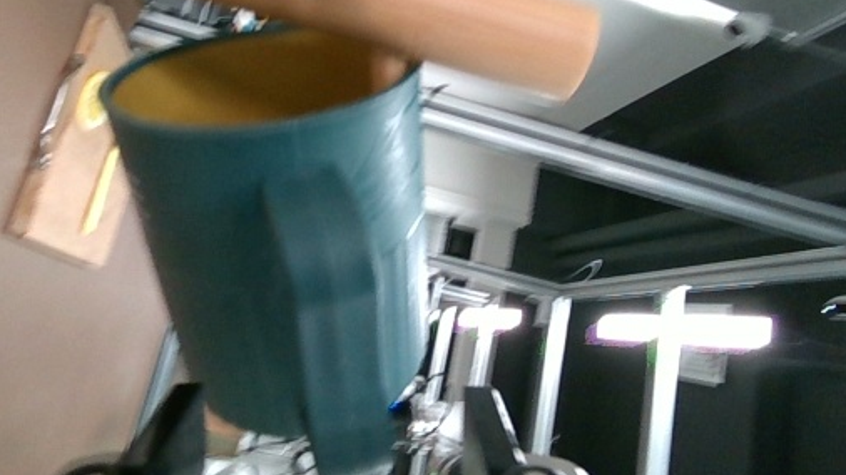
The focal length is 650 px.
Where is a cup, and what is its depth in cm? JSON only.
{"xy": [276, 169], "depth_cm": 12.9}
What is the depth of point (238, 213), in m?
0.13
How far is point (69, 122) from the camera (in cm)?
62.0
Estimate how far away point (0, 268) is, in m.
0.58
